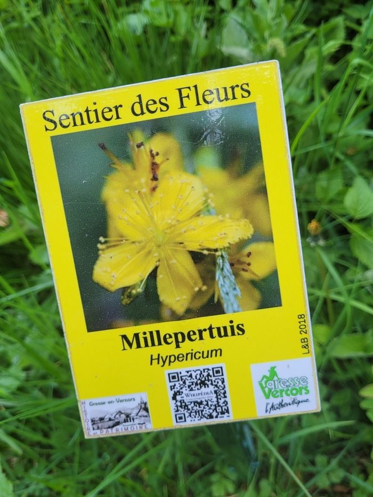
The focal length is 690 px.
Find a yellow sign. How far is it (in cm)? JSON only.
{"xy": [176, 250], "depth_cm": 27.3}
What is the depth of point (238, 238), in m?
0.272
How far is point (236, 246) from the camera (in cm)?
27.3
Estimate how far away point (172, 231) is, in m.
0.273
